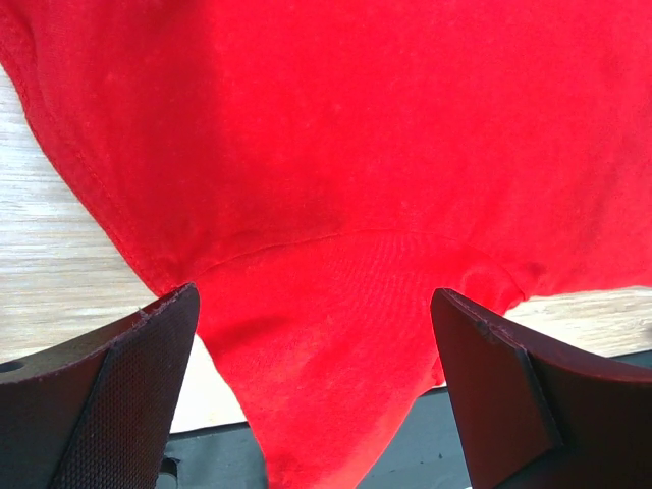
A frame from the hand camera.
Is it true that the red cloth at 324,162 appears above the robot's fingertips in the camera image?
Yes.
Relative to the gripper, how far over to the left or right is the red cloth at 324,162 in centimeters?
Probably 0.3 cm right.
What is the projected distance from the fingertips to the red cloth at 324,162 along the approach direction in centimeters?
About 5.3 cm along the axis.
